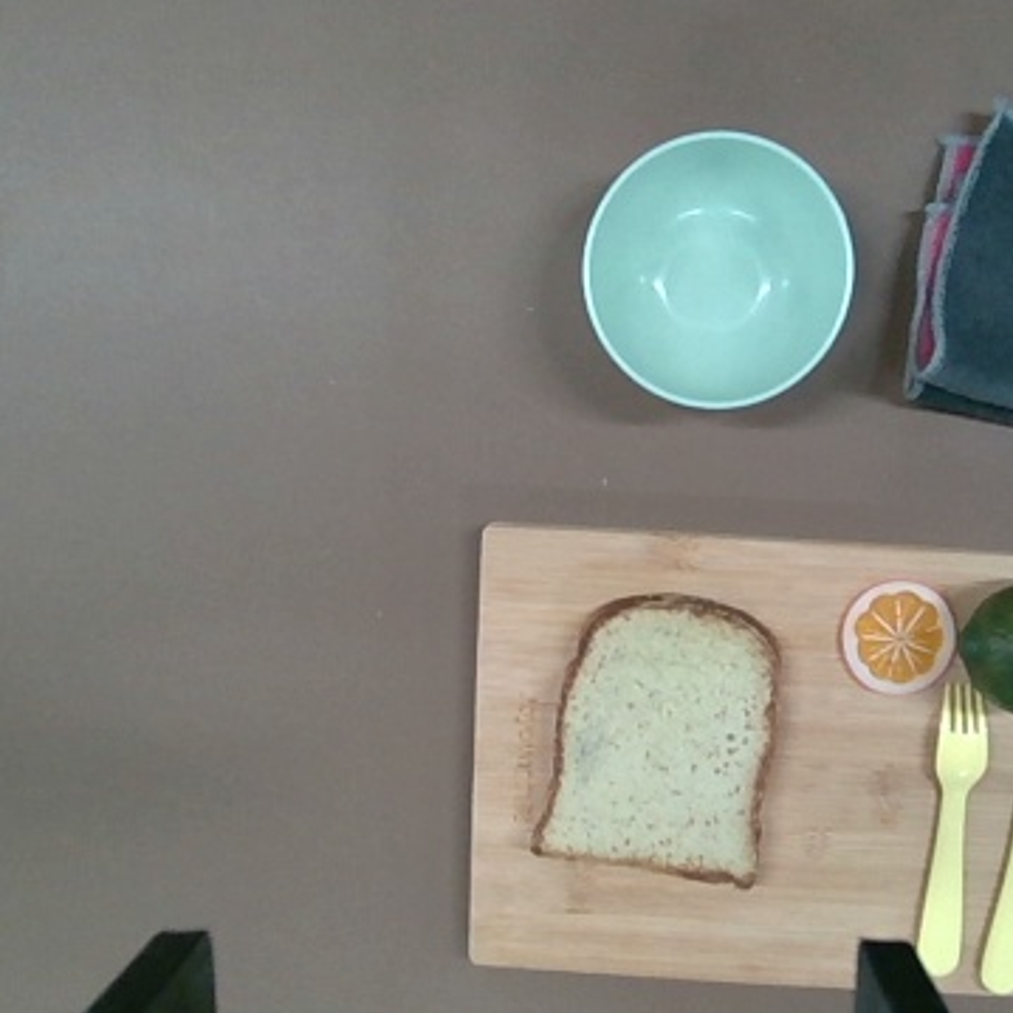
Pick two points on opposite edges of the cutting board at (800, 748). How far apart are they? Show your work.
Actual size ≈ 23.7 cm
Edges: (788, 982), (811, 543)
Size in the image = √((811 - 788)² + (982 - 543)²) = 440 px
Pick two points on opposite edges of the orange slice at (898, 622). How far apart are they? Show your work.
Actual size ≈ 5.6 cm
Edges: (898, 582), (898, 692)
Size in the image = 692 - 582 = 110 px
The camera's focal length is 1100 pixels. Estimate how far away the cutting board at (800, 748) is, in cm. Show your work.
Distance from the camera = focal length × actual size / size in the image = 1100 × 23.7 / 440 = 59.2 cm
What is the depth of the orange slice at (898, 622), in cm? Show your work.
Distance from the camera = focal length × actual size / size in the image = 1100 × 5.6 / 110 = 56.0 cm
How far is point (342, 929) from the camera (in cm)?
59.6
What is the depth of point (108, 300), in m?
0.55
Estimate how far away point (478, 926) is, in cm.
58.3
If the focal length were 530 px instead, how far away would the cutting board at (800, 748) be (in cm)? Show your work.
Distance from the camera = focal length × actual size / size in the image = 530 × 23.7 / 440 = 28.5 cm
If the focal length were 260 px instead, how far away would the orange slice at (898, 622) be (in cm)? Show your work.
Distance from the camera = focal length × actual size / size in the image = 260 × 5.6 / 110 = 13.2 cm
